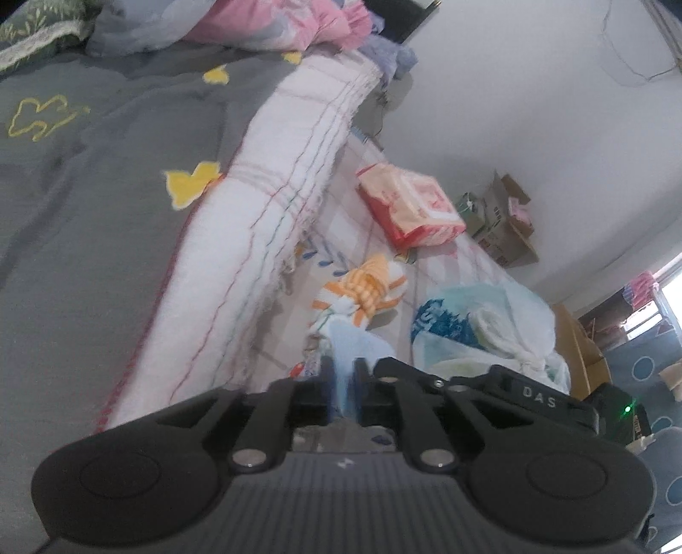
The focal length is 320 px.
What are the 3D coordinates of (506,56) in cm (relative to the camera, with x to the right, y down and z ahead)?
(88.5, -129.4, 122.3)

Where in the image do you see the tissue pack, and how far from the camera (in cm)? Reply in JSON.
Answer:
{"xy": [413, 206], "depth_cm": 38.3}

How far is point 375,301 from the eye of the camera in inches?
10.68

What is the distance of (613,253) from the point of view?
1.277 m

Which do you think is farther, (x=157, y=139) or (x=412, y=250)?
(x=412, y=250)

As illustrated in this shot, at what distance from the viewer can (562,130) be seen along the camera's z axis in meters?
1.411

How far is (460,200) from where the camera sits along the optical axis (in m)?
1.738

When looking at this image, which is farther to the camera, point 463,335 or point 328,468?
point 463,335

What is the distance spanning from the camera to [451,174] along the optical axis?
71.21 inches

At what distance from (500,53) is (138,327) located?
1.961 metres

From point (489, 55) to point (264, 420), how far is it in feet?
6.381

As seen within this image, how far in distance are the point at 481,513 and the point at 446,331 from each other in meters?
0.300

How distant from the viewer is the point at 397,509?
0.046 metres

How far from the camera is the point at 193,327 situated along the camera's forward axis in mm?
134

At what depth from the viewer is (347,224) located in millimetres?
361

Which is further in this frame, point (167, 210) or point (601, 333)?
point (601, 333)

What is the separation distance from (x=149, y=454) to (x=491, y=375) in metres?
0.150

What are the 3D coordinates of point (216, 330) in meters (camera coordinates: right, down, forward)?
(-0.062, 0.019, 0.144)
